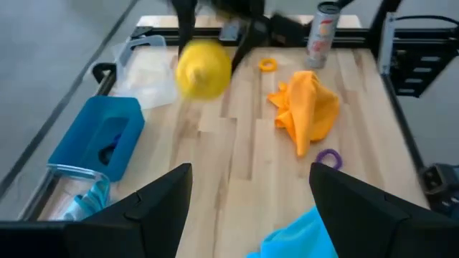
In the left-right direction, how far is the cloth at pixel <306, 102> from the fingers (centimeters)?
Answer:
13.1 centimetres right.
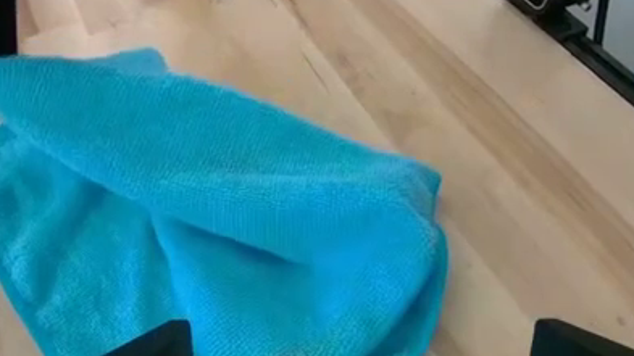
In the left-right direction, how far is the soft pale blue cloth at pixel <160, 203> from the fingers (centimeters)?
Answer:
7.9 centimetres left.
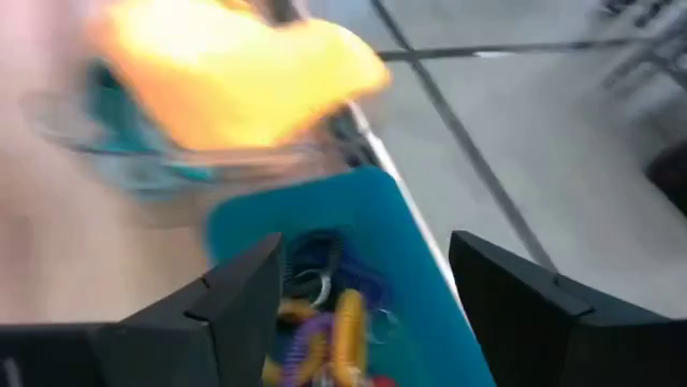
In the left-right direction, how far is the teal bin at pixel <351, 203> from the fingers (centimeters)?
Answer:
0.4 centimetres left.
